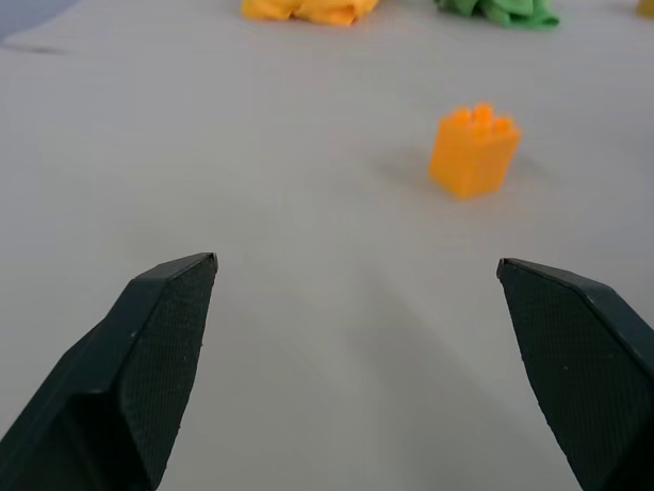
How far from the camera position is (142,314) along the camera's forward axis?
0.067 m

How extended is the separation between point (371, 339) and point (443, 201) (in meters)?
0.102

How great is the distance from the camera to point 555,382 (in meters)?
0.076

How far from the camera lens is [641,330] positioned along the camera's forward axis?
0.065m

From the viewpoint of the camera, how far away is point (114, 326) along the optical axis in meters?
0.065

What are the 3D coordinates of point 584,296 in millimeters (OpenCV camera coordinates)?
(45, 9, 73)

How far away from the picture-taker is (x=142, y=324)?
2.55 inches

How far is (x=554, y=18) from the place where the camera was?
1.612 ft

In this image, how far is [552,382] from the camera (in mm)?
77

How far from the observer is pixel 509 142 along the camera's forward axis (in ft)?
0.706

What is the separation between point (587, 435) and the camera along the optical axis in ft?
0.222

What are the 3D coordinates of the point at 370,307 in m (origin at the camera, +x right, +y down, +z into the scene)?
(0.017, 0.024, 0.162)

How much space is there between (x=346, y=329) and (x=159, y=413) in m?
0.092

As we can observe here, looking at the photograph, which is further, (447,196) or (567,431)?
(447,196)

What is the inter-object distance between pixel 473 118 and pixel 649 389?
193 millimetres

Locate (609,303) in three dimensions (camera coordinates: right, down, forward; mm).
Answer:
(48, 10, 71)

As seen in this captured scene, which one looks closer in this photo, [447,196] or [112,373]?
[112,373]

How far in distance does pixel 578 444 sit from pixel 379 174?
18.6 cm

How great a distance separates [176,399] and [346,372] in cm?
7.2
